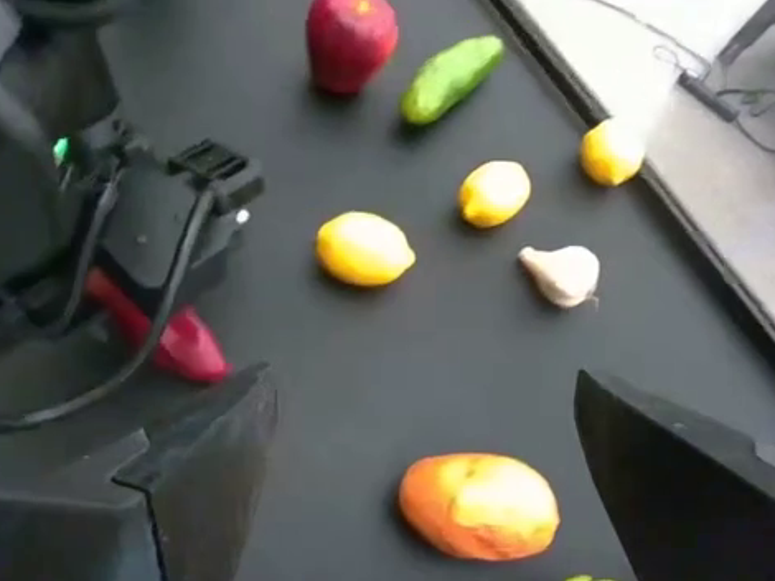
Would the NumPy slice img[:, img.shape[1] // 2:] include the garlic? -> Yes
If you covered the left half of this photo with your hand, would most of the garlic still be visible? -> Yes
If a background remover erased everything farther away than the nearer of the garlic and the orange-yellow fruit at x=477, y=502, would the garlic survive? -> No
